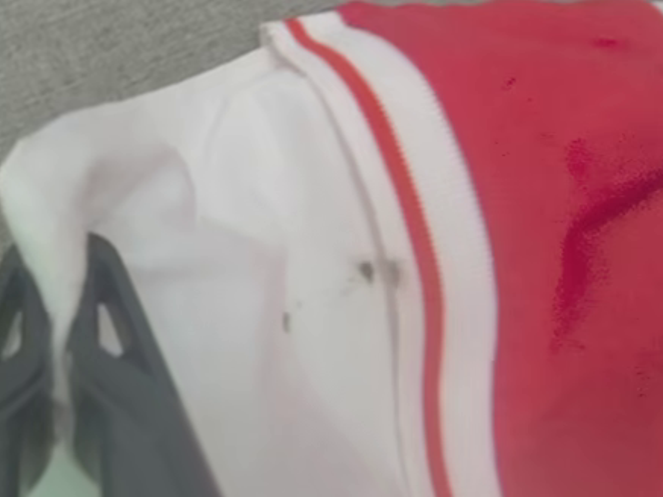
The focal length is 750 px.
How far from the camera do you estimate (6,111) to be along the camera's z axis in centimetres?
14.9

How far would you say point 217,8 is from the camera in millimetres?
170

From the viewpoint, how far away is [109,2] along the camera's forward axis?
0.16m

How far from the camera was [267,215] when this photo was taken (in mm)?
141

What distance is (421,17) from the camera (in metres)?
0.17

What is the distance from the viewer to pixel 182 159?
140 millimetres

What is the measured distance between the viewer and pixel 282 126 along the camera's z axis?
0.482 feet

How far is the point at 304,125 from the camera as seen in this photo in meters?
0.15
